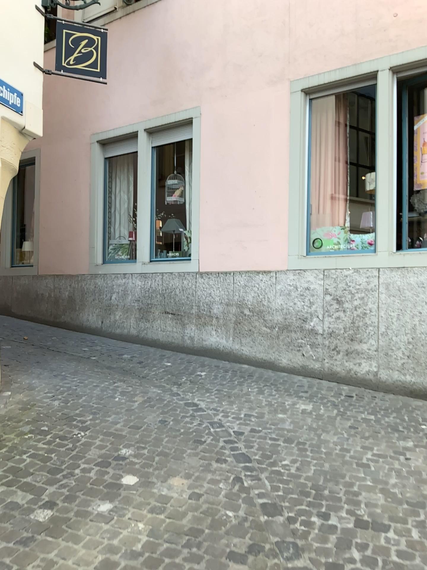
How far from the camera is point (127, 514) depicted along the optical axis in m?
2.45

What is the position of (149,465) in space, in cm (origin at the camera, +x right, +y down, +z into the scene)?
(-41, 115, 302)

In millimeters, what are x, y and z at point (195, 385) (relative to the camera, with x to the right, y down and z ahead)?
(-191, 1041, 4879)

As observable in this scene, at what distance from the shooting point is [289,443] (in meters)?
3.48

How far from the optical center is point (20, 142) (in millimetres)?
4340

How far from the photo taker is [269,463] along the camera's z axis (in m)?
3.14

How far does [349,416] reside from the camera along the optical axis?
13.5 ft

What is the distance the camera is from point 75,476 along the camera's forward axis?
9.28 feet

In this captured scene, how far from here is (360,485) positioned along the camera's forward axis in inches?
112

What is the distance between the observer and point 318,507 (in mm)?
2588

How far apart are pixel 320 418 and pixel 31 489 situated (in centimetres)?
236

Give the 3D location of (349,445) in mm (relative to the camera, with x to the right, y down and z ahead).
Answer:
(975, 1170, 3449)

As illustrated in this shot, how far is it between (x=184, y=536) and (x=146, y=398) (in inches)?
82.8

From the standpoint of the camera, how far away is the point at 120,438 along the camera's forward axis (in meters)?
3.42

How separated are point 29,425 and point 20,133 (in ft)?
8.44
